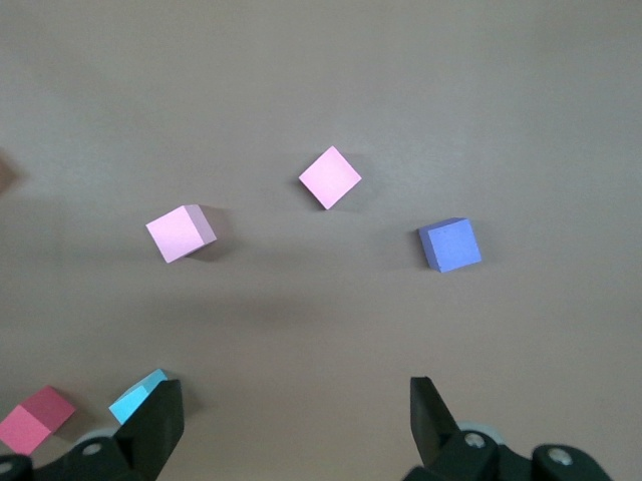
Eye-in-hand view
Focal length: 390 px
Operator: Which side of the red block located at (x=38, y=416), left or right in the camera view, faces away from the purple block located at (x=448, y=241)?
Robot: Left.
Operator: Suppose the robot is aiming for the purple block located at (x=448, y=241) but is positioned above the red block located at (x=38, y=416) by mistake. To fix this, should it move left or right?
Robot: Right.
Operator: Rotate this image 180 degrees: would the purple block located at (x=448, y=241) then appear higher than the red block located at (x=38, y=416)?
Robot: No.
